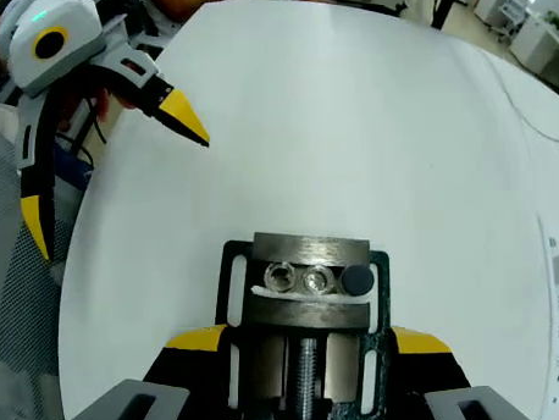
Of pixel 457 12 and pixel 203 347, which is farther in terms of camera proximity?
pixel 457 12

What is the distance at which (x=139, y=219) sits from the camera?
0.727 ft

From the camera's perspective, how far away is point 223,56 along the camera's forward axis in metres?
0.318

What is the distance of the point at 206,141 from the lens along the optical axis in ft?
0.580

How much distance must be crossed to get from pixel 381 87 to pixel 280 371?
333 millimetres

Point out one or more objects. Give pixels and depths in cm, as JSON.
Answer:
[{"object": "vise", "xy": [306, 327], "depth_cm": 14.7}]

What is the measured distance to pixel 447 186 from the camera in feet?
0.772

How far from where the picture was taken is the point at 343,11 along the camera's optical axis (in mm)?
392

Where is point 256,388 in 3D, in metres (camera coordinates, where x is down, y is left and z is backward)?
(0.121, 0.018, -0.146)

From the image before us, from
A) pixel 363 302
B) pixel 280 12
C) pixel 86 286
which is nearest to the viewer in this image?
pixel 363 302

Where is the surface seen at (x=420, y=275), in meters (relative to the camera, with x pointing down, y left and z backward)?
(0.059, -0.124, -0.200)

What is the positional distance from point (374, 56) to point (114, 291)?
0.441 meters

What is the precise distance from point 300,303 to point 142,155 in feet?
0.733

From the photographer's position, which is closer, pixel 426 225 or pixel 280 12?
pixel 426 225

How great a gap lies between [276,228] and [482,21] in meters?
4.548

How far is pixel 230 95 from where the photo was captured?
28.2cm

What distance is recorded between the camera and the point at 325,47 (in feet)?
1.078

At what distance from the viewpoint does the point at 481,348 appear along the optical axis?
167 mm
